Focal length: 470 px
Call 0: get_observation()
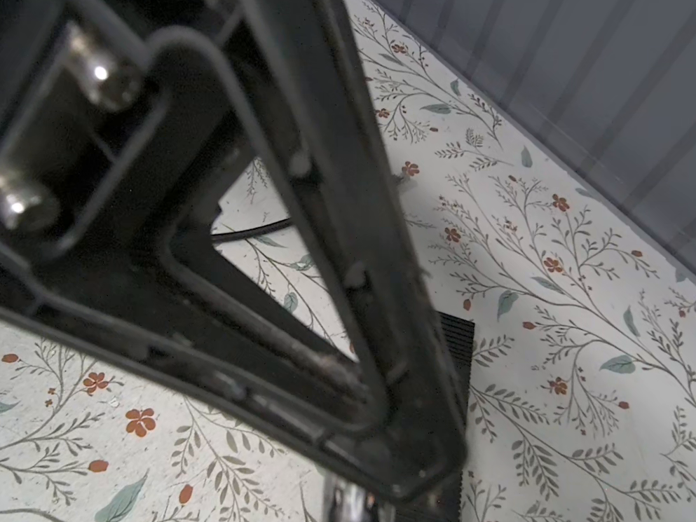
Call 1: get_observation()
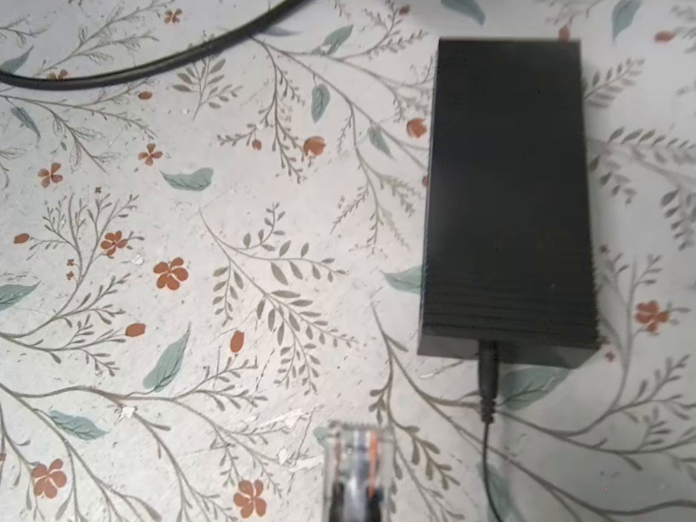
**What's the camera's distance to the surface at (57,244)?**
It's roughly 0.242 metres from the lens.

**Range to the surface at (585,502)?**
About 0.172 metres.

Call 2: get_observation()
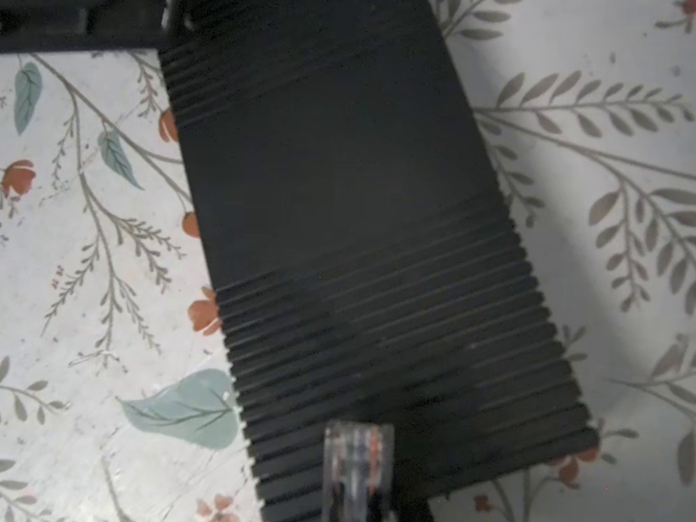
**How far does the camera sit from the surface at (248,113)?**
It's about 0.112 metres away.

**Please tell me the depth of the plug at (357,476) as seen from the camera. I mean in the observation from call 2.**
It's 0.078 metres away.

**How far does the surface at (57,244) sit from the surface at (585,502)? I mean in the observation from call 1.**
I'd say 0.264 metres.

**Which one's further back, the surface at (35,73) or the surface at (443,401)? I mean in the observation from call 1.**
The surface at (35,73).

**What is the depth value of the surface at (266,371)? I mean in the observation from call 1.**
The depth is 0.205 metres.

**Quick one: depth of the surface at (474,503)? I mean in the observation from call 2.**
Looks like 0.107 metres.

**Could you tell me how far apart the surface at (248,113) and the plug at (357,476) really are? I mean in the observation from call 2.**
~0.078 metres

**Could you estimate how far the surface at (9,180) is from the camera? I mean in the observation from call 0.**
0.064 metres.

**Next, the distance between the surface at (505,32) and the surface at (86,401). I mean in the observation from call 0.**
My estimate is 0.504 metres.

